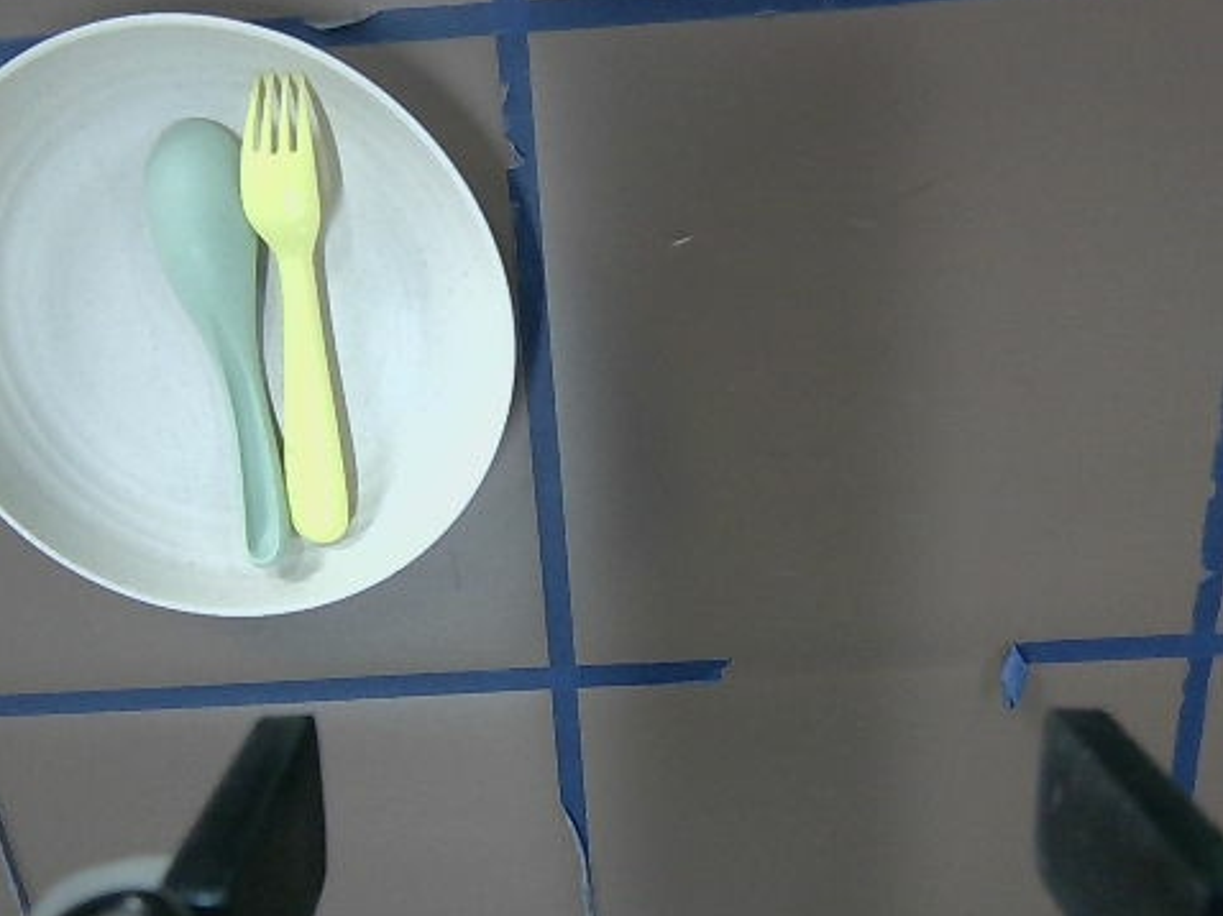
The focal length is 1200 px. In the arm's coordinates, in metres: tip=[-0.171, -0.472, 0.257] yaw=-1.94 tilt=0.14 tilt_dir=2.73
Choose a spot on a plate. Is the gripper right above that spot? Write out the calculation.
Plate: at (34, 351)
Where the gripper would land: (645, 304)
Offset right in the picture ~ -0.208 m
Offset up in the picture ~ -0.012 m
Picture right, in the arm's axes = (cos(yaw), sin(yaw)) = (cos(-1.94), sin(-1.94)) = (-0.361, -0.933)
Picture up, in the arm's axes = (-sin(yaw), cos(yaw)) = (0.933, -0.361)
Move = offset right * picture right + offset up * picture up = -0.208 * (-0.361, -0.933) + (-0.012) * (0.933, -0.361) = (0.064, 0.198) m
Goal = tip + move = (-0.171, -0.472) + (0.064, 0.198) = (-0.107, -0.274) m
Distance to move = sqrt(0.064**2 + 0.198**2) = 0.208 m
Lined up (within 0.02 m)? 0.208 >= 0.02, so no
